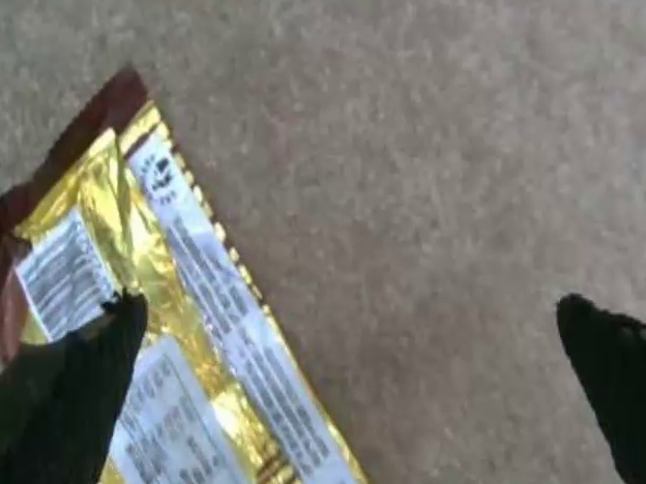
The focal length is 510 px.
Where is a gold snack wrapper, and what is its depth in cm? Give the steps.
Pixel: (244, 331)
Opposite edges: (250, 398), (299, 370)
Span in the image = sqrt((299 - 250)**2 + (398 - 370)**2) = 56 px
Real span ~ 1.8 cm
Distance from the camera = focal length * real span / span in the image = 510 * 1.8 / 56 = 16.4 cm
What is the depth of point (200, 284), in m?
0.171
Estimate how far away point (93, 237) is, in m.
0.168
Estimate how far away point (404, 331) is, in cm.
18.2
